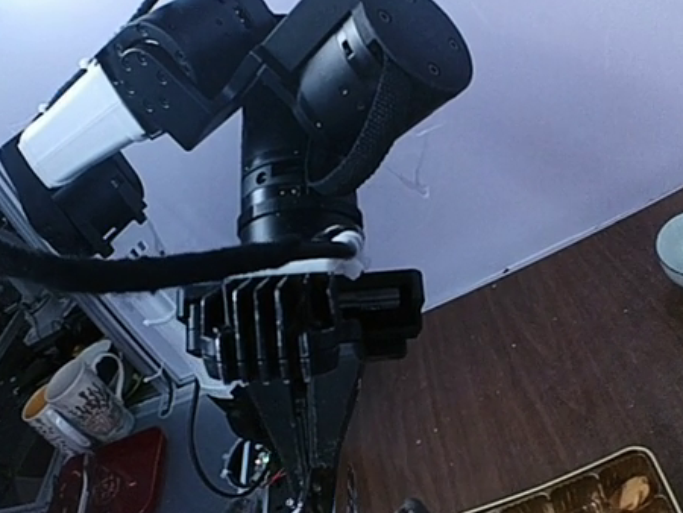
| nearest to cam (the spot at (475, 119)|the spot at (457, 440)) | spot at (457, 440) |
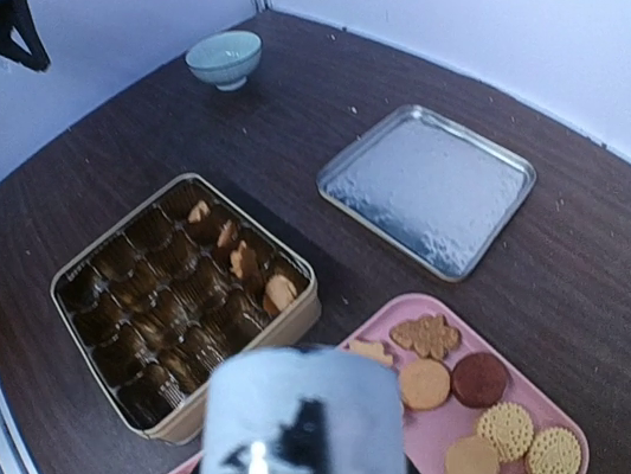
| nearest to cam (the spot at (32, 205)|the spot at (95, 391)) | spot at (95, 391) |
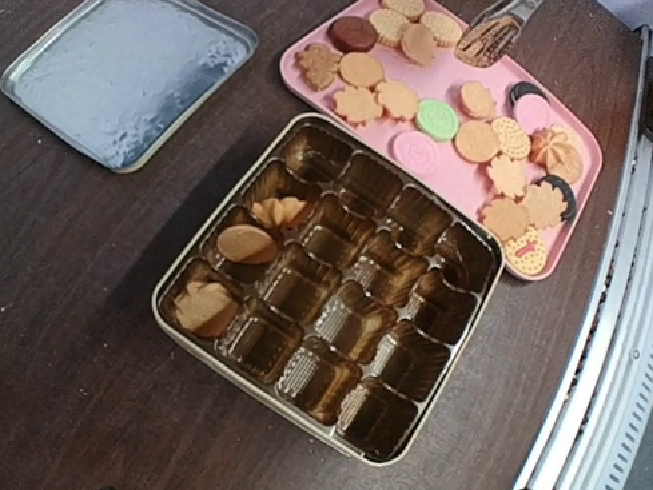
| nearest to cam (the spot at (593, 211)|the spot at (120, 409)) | spot at (120, 409) |
